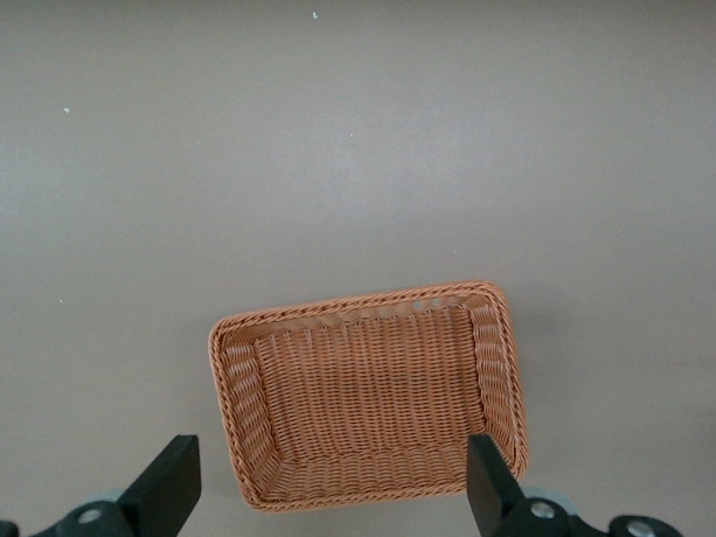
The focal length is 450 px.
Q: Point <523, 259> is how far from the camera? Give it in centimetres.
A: 54.6 cm
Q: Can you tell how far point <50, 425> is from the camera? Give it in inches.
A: 24.1 in
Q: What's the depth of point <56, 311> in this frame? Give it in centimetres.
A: 59.5 cm
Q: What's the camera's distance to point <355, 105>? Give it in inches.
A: 21.4 in
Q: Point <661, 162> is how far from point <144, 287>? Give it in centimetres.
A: 65.2 cm
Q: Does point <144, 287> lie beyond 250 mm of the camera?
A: yep
